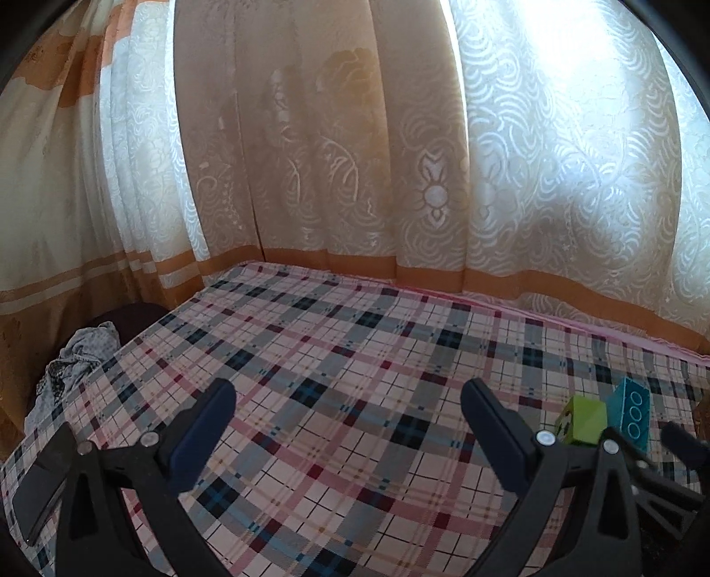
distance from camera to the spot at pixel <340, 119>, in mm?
254 mm
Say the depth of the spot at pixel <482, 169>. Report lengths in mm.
209 mm
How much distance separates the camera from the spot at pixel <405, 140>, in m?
0.228 m
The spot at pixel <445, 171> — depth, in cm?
23.2 cm
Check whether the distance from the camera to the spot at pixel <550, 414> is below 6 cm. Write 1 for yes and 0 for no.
0
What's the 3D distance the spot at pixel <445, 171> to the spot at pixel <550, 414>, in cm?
23.6 cm
